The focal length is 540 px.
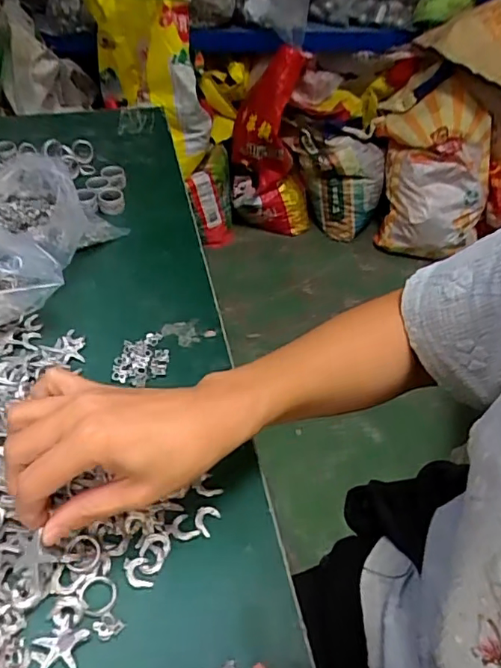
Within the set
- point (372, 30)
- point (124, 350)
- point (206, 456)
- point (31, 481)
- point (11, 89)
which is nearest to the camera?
point (31, 481)

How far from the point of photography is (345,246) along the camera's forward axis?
183.0 cm

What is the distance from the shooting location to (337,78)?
1.70 meters

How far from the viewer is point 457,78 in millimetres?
1610

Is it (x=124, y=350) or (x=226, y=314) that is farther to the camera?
(x=226, y=314)

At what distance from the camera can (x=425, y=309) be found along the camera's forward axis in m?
0.38

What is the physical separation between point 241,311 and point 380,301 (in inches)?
46.97

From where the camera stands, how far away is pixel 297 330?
156.2 cm

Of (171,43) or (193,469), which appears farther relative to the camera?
(171,43)

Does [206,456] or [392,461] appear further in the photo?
[392,461]

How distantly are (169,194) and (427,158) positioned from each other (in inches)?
50.96

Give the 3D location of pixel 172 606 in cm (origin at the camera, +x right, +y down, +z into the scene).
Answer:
(-4.5, 15.8, 31.2)

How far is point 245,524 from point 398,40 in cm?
170.0

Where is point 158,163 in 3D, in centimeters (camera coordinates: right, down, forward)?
(-11.7, -21.6, 67.8)

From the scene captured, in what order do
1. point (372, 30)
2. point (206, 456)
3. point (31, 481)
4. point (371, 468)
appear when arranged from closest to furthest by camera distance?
point (31, 481)
point (206, 456)
point (371, 468)
point (372, 30)

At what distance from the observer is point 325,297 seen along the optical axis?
166.5 cm

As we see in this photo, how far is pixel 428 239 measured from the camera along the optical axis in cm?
174.9

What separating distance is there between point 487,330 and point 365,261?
147.5cm

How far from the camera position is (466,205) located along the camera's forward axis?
1711 millimetres

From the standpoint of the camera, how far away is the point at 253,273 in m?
1.71

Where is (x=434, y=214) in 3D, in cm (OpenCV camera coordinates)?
(58.6, -38.3, 171.0)

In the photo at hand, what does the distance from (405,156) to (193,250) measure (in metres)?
1.37

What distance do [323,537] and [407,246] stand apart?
1032 millimetres
